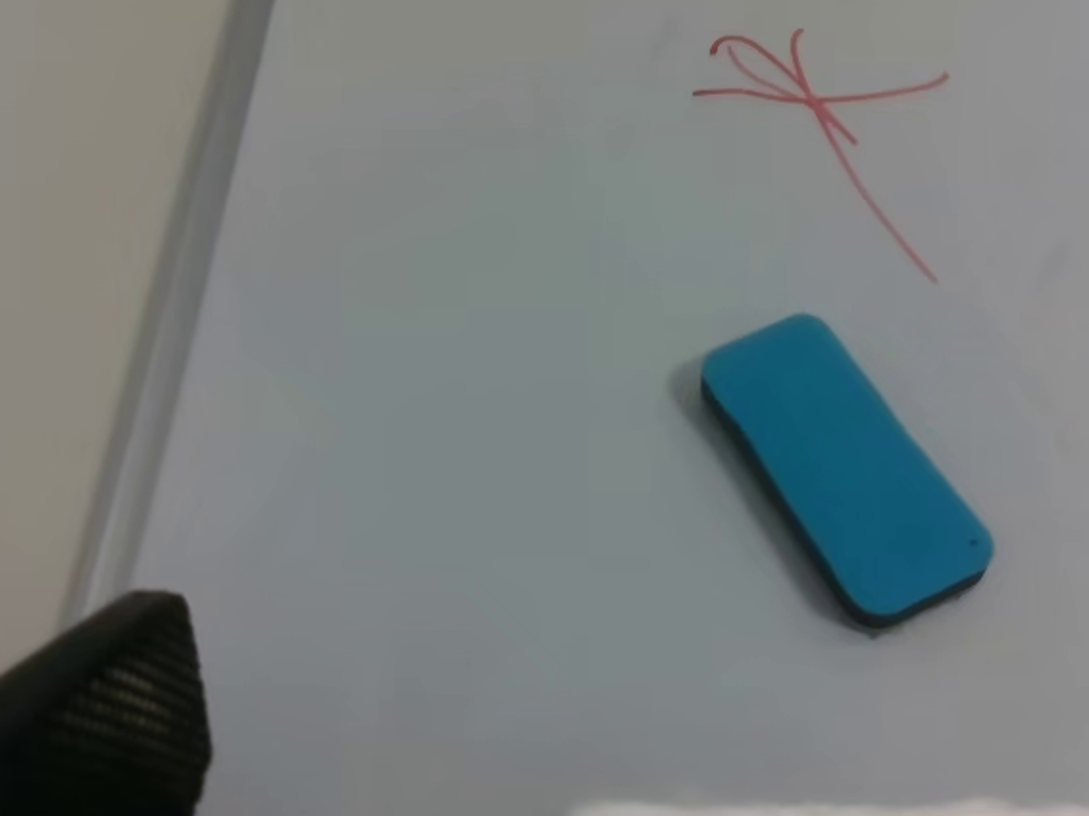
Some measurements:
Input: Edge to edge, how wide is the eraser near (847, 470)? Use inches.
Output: ~1.9 in
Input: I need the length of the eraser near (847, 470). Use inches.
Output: ~4.1 in
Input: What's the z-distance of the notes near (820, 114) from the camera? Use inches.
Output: ~17.7 in
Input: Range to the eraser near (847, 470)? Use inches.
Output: ~14.5 in
